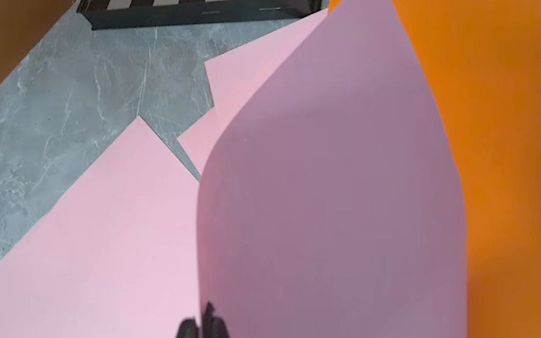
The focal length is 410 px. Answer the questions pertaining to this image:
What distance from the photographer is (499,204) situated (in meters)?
0.352

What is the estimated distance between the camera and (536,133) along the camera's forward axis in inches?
14.29

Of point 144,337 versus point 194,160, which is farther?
point 194,160

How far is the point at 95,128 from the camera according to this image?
1.548 ft

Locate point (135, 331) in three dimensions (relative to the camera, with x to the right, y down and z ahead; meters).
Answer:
(-0.123, 0.133, 0.377)

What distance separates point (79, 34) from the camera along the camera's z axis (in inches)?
21.36

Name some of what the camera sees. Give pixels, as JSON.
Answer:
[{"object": "light pink paper", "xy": [328, 223]}]

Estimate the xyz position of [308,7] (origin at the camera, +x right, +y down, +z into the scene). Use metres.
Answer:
(0.038, -0.162, 0.435)

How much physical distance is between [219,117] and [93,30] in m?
0.253

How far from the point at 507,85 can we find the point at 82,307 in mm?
424

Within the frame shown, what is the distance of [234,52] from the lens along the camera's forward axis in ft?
1.503

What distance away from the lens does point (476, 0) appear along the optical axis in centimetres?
41.5

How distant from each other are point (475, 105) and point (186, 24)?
32.1cm

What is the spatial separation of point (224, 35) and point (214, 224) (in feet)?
1.332

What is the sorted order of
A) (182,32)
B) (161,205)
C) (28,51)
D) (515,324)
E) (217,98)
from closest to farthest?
(515,324)
(161,205)
(217,98)
(182,32)
(28,51)

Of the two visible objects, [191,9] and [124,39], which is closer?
[191,9]

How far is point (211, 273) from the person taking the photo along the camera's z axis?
0.104m

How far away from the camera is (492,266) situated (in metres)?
0.338
